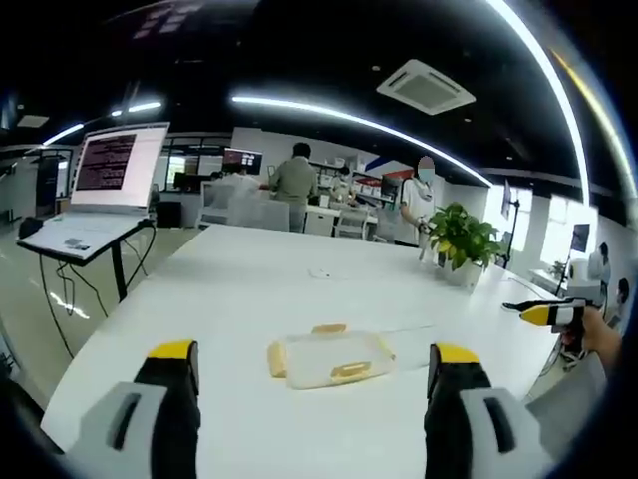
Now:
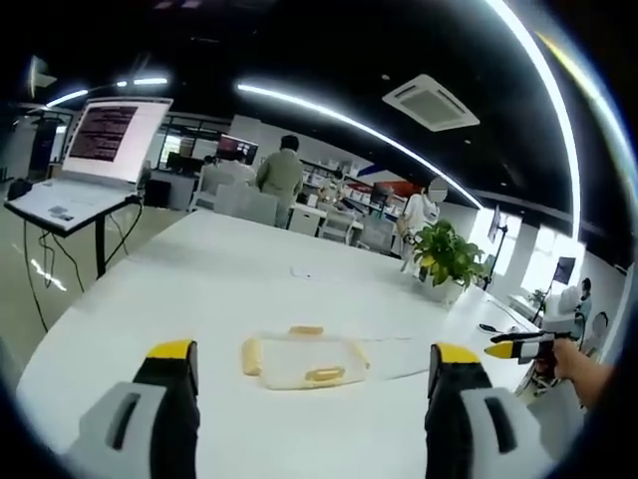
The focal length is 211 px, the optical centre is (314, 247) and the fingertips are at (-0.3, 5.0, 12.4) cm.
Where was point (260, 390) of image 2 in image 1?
[287, 390]
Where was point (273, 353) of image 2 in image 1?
[298, 354]
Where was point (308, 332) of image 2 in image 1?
[331, 331]
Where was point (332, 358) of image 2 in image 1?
[356, 354]
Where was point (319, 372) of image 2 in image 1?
[344, 368]
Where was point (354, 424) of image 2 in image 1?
[382, 416]
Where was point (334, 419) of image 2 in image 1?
[362, 413]
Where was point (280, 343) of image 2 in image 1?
[304, 344]
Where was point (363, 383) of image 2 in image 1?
[389, 375]
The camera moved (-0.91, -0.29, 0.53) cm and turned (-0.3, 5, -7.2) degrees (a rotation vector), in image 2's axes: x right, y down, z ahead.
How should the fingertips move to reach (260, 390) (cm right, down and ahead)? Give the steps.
Same point in image 1: (287, 390)
Lens distortion: too large to triangulate
Depth ≈ 21.7 cm
Right of the camera ≈ -6.9 cm
Down from the camera ≈ 18.1 cm
Offset = (right, down, depth) - fingertips = (-6.9, 18.1, 21.7) - (-0.3, 5.0, 12.4) = (-6.6, 13.1, 9.3) cm
Between the fingers? no
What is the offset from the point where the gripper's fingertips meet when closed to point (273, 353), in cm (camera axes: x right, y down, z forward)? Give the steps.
Same point in image 1: (298, 354)
Lens distortion: small
Corrected for the turn = (298, 354) rotated by (0.3, -5, 7.2) degrees = (266, 350)
Parallax in x = 266 - 273 = -7 px, too small to triangulate
Depth ≈ 29.4 cm
Right of the camera ≈ -6.3 cm
Down from the camera ≈ 16.3 cm
Offset = (right, down, depth) - fingertips = (-6.3, 16.3, 29.4) - (-0.3, 5.0, 12.4) = (-6.0, 11.3, 17.0) cm
Between the fingers? no
